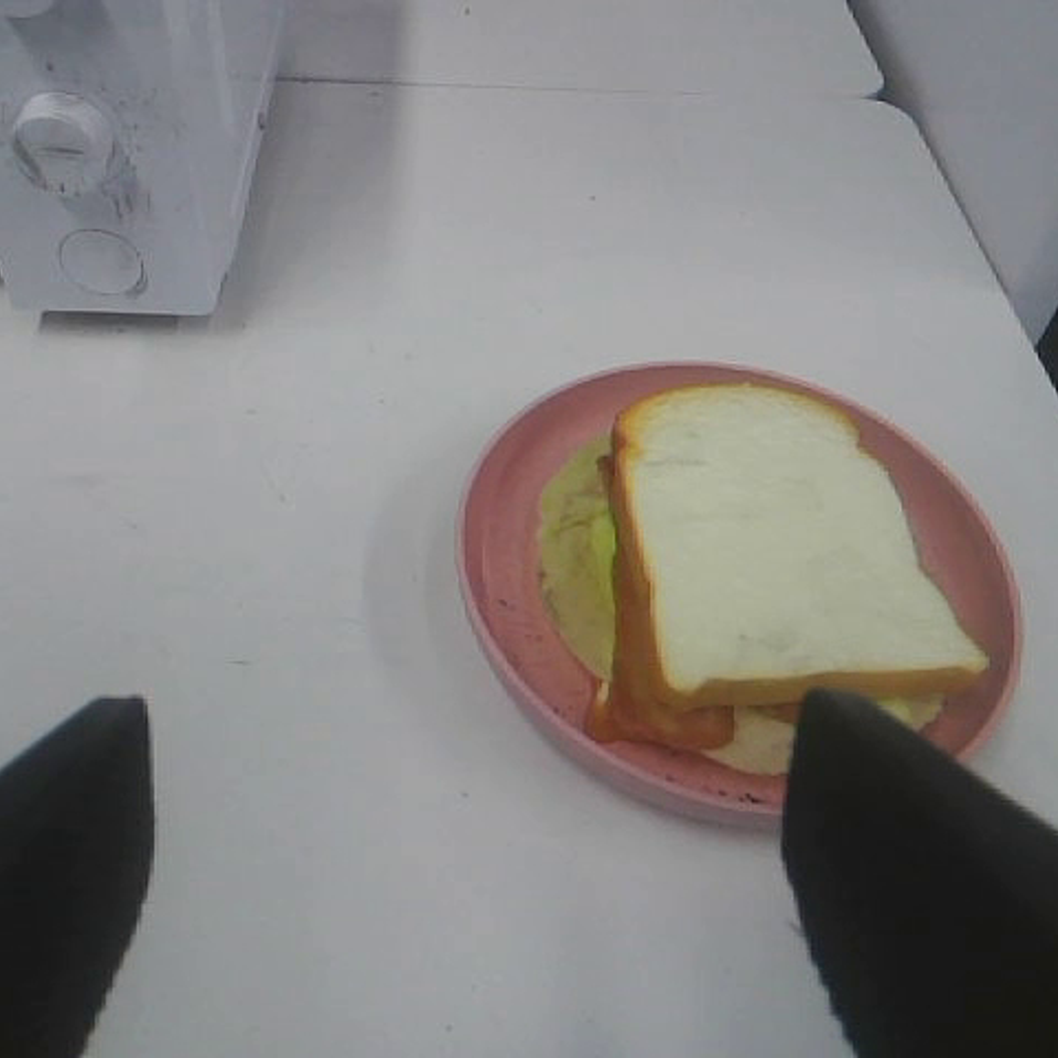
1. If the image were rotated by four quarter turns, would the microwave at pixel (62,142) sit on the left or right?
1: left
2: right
1
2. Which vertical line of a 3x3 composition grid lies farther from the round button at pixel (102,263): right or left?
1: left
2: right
2
